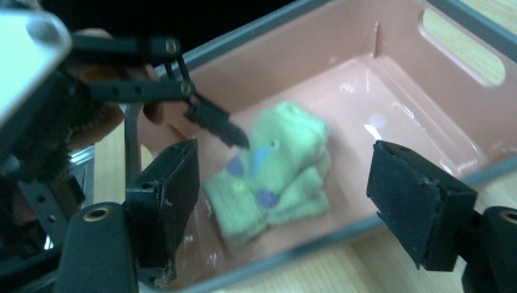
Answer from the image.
1. What gripper opening do I need for the green cloth located at x=265, y=192 in centimeters?
10.2 centimetres
2. What is the depth value of the green cloth located at x=265, y=192 in centimeters?
20.3 centimetres
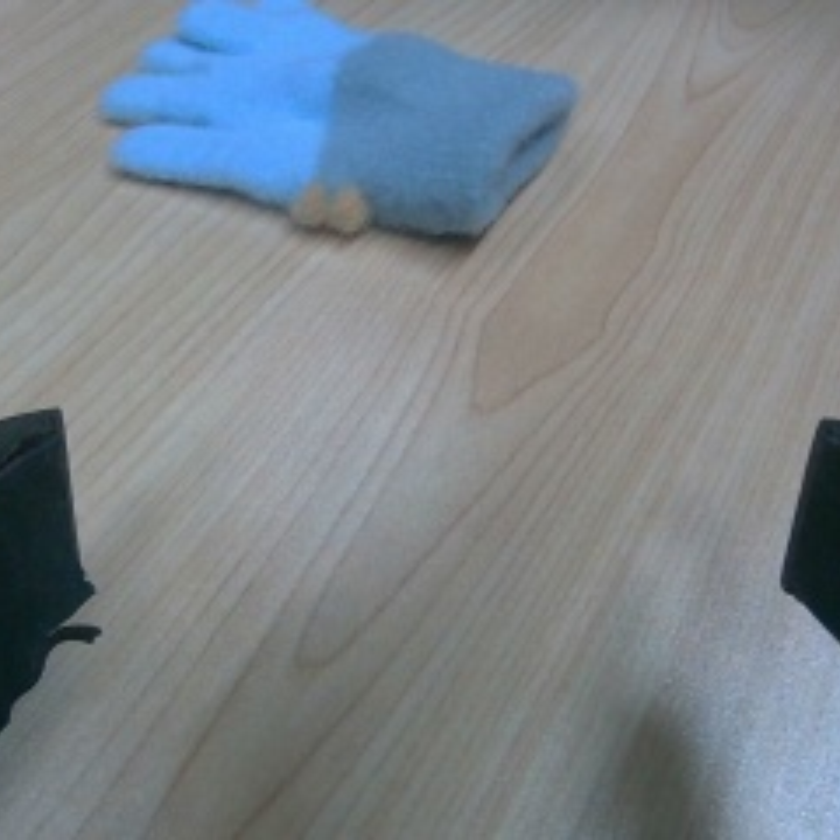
3. What gripper opening do I need for the grey cuff in centimeters?
5.2 centimetres
4. What is the depth value of the grey cuff in centimeters?
17.9 centimetres
